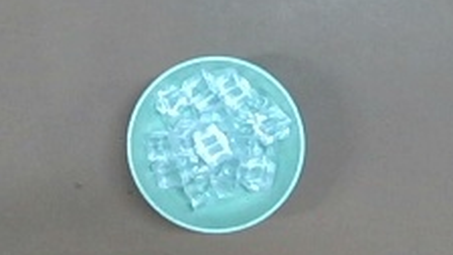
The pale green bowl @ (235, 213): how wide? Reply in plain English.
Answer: Close to 13.5 centimeters.
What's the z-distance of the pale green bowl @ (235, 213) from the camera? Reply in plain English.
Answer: Maybe 60.9 centimeters.
